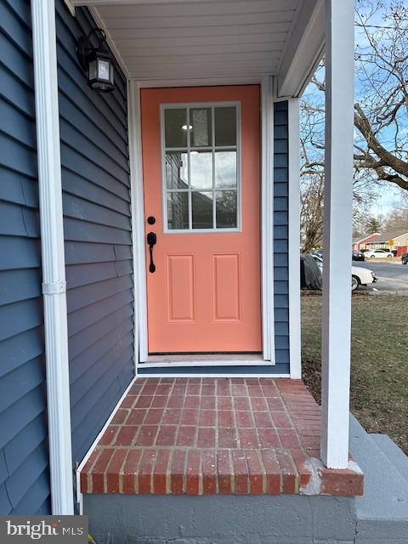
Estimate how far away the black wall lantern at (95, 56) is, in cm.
144.1
